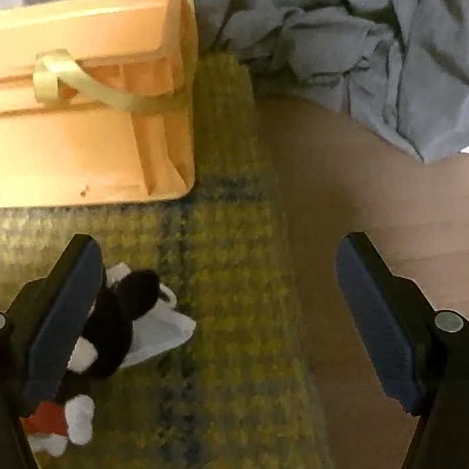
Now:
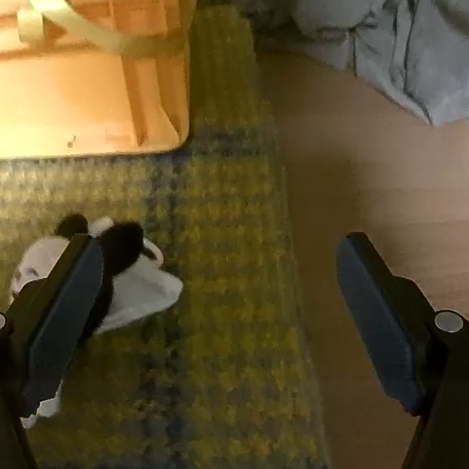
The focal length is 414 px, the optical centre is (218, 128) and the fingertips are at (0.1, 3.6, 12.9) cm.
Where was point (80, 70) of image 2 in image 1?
[92, 125]
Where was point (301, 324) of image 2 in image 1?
[304, 356]
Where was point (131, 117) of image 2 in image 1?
[141, 168]
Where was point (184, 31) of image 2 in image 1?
[188, 86]
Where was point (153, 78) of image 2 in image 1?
[160, 132]
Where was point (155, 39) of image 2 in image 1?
[162, 98]
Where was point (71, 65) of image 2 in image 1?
[83, 121]
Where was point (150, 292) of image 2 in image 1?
[166, 331]
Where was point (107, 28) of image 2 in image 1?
[117, 89]
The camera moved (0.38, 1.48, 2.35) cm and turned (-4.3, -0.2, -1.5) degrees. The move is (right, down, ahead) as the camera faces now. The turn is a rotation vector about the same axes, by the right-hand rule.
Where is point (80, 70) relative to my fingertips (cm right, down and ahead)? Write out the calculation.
Same point in image 1: (92, 125)
Lens distortion: too large to triangulate
Estimated depth ≈ 28.9 cm
Right of the camera ≈ -10.1 cm
Down from the camera ≈ -4.3 cm
Offset = (right, down, depth) − fingertips = (-10.1, -4.3, 28.9) − (0.1, 3.6, 12.9) = (-10.2, -7.9, 16.0) cm
Would the fingertips close on that exact spot? no
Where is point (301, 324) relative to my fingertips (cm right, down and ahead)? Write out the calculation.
Same point in image 1: (304, 356)
Lens distortion: too large to triangulate
Estimated depth ≈ 21.5 cm
Right of the camera ≈ 4.7 cm
Down from the camera ≈ 11.3 cm
Offset = (right, down, depth) − fingertips = (4.7, 11.3, 21.5) − (0.1, 3.6, 12.9) = (4.6, 7.7, 8.6) cm
Would the fingertips close on that exact spot? no
